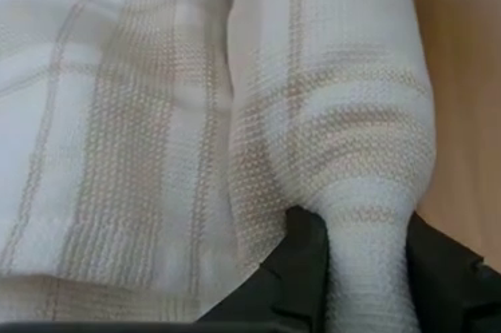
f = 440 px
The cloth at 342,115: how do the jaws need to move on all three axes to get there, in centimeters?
Move the gripper 0.4 cm to the left, 3.2 cm up and 0.3 cm back.
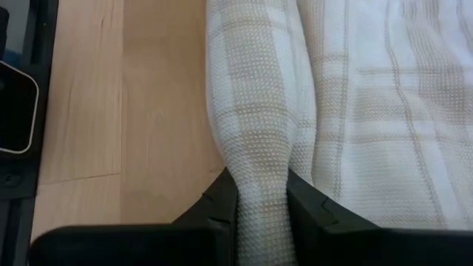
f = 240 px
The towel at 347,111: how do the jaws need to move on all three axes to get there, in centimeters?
Move the gripper 4.2 cm to the right, 2.6 cm up and 1.5 cm forward.
